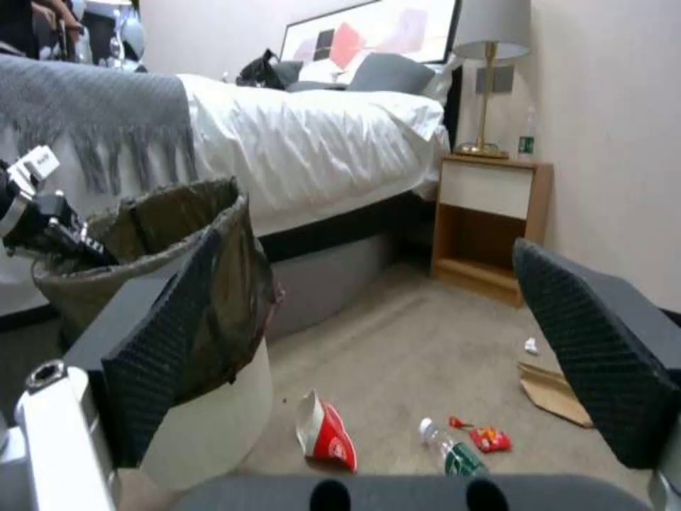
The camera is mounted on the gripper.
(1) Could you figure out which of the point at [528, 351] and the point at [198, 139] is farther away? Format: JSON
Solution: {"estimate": "point at [528, 351]"}
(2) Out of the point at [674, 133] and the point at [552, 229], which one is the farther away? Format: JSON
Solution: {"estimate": "point at [552, 229]"}
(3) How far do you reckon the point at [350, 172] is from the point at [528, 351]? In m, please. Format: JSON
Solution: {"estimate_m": 0.691}
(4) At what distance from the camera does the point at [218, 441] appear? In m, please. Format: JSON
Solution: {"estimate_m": 0.453}
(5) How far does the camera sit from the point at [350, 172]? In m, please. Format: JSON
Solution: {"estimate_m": 1.072}
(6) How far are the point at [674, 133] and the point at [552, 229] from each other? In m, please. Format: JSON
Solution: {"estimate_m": 0.449}
